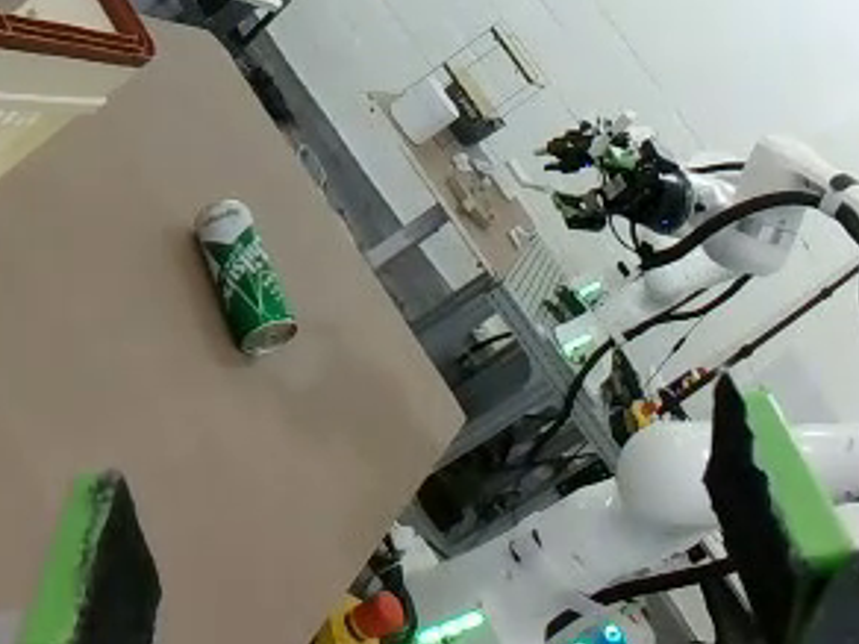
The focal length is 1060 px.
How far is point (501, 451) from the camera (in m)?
3.171
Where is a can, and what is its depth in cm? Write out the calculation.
Location: (248, 286)
Endpoints: (218, 204), (270, 348)
Size in the image = √((270 − 218)² + (348 − 204)²) = 153 px
Physical size ≈ 13.7 cm
Depth = focal length × physical size / size in the image = 1060 × 13.7 / 153 = 94.9 cm
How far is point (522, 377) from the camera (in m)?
3.187
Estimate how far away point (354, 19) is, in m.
5.131
